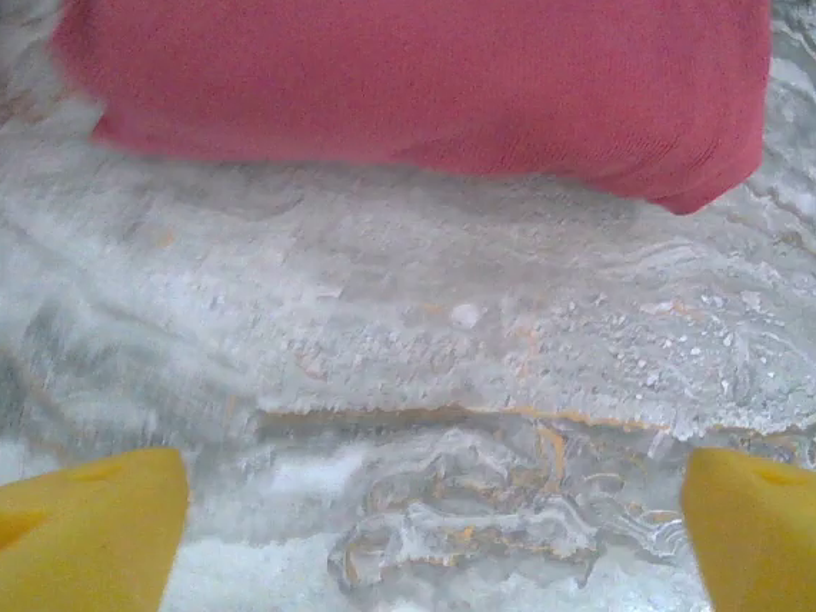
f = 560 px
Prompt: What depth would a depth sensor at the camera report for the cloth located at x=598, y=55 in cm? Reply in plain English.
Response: Maybe 16.1 centimeters.

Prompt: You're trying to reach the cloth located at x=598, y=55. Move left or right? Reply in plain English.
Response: The cloth located at x=598, y=55? right.

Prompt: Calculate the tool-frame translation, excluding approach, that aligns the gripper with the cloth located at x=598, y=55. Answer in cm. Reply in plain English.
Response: Shift 4.7 centimeters right and 5.8 centimeters up.

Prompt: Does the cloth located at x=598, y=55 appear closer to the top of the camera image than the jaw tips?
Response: Yes.

